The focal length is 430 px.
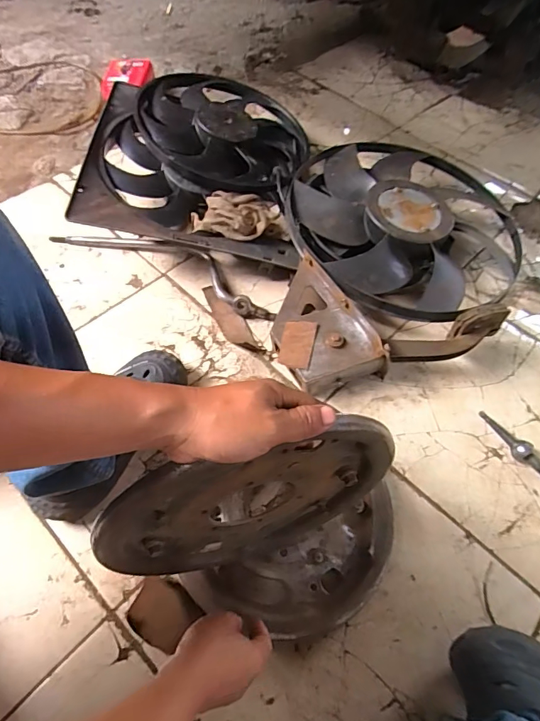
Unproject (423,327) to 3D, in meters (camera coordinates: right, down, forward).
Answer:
(0.272, -0.059, 0.758)

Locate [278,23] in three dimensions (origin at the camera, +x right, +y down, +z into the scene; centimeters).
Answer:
(2.4, -97.8, 123.6)

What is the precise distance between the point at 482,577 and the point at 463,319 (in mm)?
363

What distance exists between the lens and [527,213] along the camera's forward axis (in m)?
0.921

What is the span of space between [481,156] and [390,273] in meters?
0.528

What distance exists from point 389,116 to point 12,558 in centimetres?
120.7

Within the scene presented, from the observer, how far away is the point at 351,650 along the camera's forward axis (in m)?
0.523

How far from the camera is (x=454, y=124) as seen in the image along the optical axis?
3.445 feet

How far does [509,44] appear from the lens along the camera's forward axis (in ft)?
3.533

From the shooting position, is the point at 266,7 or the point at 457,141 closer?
the point at 457,141

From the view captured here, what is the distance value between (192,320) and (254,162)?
382 millimetres

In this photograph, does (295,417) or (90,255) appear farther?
(90,255)

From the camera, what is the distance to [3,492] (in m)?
0.578

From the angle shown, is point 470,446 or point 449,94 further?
point 449,94

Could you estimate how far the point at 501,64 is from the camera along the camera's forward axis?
112.2 cm

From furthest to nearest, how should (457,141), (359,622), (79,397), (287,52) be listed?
(287,52) → (457,141) → (359,622) → (79,397)

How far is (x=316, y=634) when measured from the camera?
20.66 inches

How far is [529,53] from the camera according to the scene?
1.088 meters

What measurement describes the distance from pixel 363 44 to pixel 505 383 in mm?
1016

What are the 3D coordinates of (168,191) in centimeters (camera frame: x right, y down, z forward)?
(-19.8, -33.0, 83.3)

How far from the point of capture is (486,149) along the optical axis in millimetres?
1011

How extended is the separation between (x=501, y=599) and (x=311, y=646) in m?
0.253

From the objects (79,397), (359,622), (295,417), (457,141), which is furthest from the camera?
(457,141)
